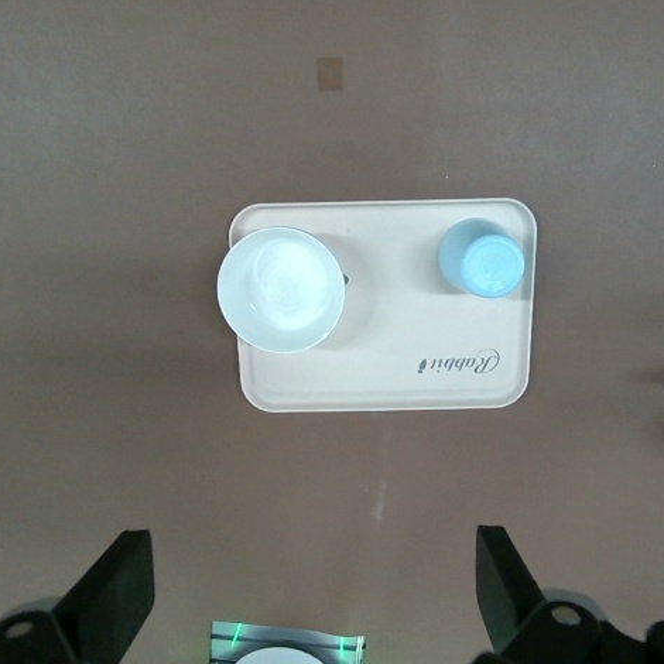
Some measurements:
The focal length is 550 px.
In camera terms, does the TCP go up or down to point at the white bowl at pixel (280, 287)? Tell me briefly.
=> Needs to go up.
sideways move needed to align with the white bowl at pixel (280, 287)? Round it. Tell me briefly.
=> I'd say 6 centimetres left.
Moving forward 71 centimetres along where it's aimed, does the hand stay short of the tray at pixel (377, 368)? Return a boolean.
=> False
Determine if the end effector, advanced 66 centimetres along its pointing direction, would still be short of the white bowl at pixel (280, 287). Return a boolean.
=> False
In this wrist-cam shot, is the tray at pixel (377, 368) on the left or the right side of the fingers? Tell me briefly.
=> Pretty sure it's right.
